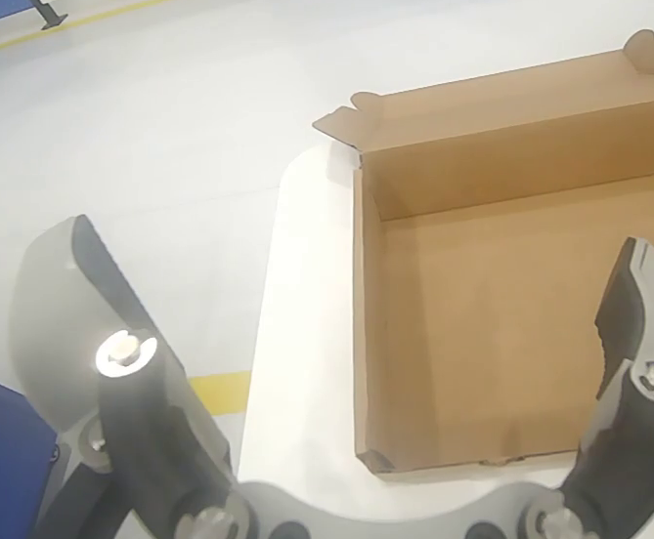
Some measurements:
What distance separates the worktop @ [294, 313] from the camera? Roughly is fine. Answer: About 0.39 meters from the camera.
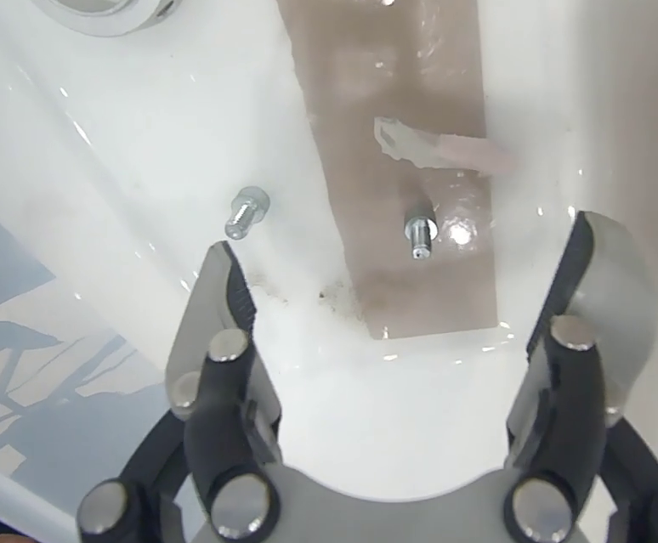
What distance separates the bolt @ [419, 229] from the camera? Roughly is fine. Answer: About 0.15 meters from the camera.
